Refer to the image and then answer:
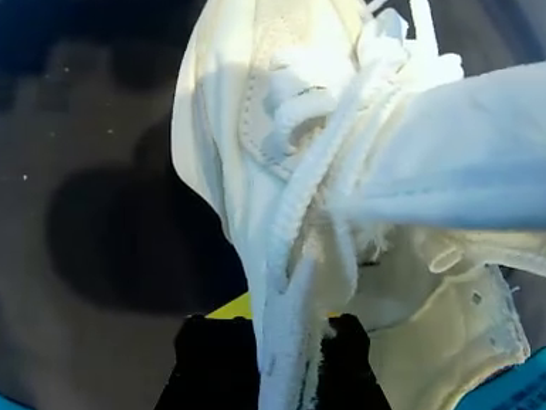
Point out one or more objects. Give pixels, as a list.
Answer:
- shoe (291, 95)

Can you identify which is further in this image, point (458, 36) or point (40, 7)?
point (458, 36)

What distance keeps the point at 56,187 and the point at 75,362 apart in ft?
0.486

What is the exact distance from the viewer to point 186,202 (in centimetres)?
19.2

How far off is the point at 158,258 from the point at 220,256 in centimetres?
4.3

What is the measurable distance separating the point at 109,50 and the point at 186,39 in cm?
5.9

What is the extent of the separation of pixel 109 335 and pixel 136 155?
0.140 m

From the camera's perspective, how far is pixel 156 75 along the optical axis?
7.08 inches

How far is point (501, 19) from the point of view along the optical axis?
0.220 m

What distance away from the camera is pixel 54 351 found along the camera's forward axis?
18.5cm

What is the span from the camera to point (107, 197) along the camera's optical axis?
0.183 meters

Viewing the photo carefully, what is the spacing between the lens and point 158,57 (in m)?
0.178

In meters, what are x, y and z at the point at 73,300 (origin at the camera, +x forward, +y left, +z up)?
(0.185, 0.151, -0.077)

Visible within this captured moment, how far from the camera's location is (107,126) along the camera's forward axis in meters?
0.178

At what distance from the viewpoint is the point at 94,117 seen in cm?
17.6

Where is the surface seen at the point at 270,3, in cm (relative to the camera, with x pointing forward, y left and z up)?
(9.0, 0.1, 7.2)

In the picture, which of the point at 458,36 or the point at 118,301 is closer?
the point at 118,301
